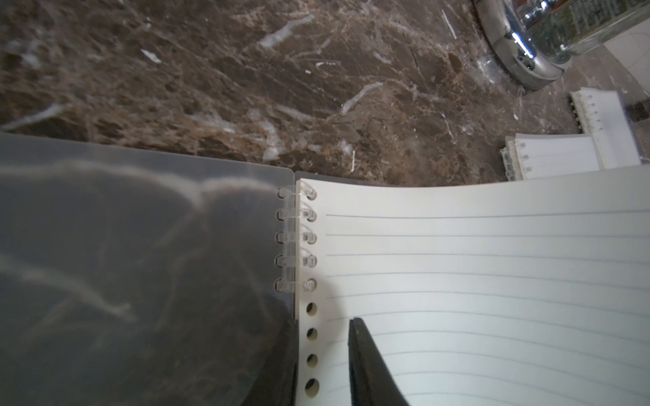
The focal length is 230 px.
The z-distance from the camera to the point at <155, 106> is 3.7 inches.
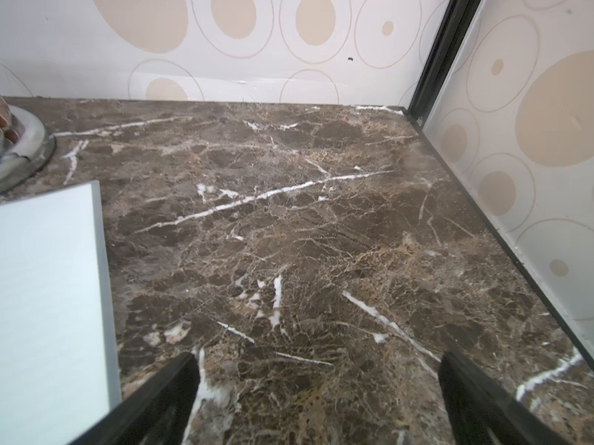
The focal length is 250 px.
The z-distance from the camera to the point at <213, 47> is 14.4 inches.
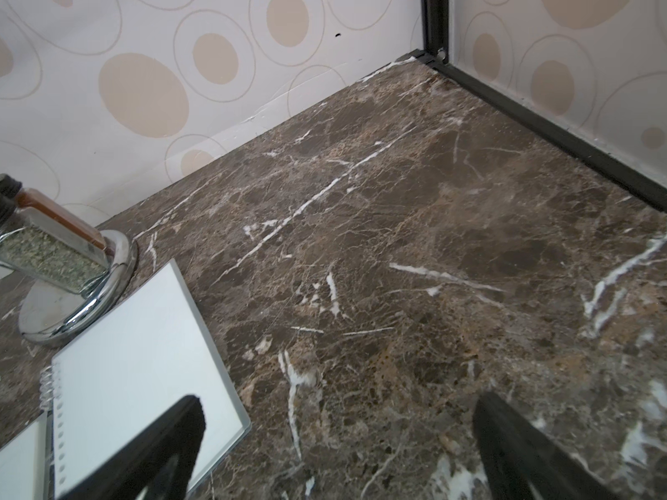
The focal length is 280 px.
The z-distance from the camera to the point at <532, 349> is 6.8 inches.
